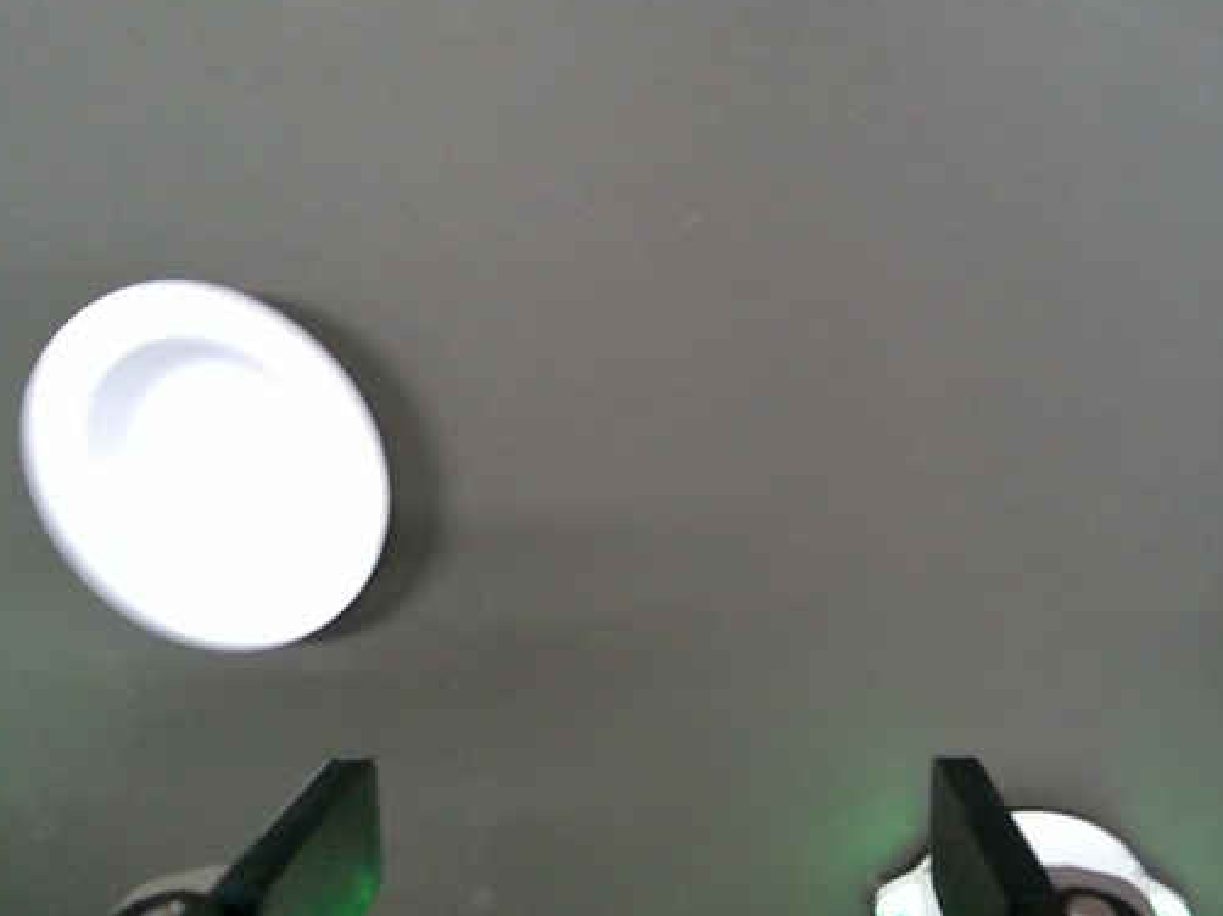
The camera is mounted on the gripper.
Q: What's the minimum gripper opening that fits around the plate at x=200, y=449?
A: 22.1cm
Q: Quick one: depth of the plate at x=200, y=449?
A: 56.6cm
